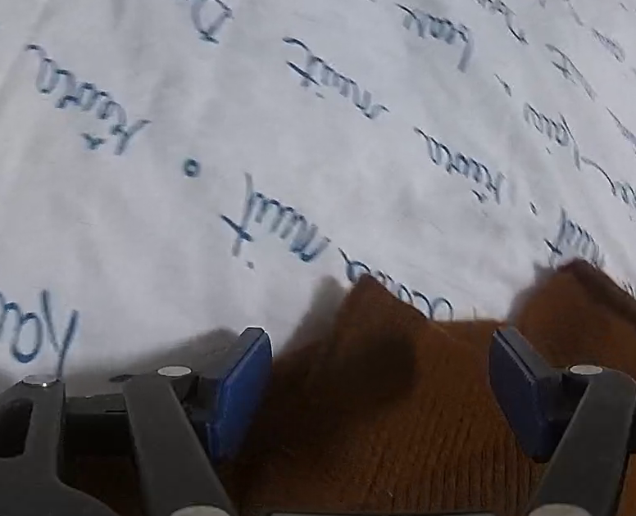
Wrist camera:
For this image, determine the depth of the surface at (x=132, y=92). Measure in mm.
Approximately 168 mm.
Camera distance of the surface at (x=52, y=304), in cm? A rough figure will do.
Its depth is about 14 cm.
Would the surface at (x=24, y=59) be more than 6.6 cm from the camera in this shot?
yes
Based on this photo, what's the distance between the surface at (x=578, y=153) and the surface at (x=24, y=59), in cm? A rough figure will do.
25 cm or so.
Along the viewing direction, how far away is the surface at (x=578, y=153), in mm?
The depth is 288 mm.
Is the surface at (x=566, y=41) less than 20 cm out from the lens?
no
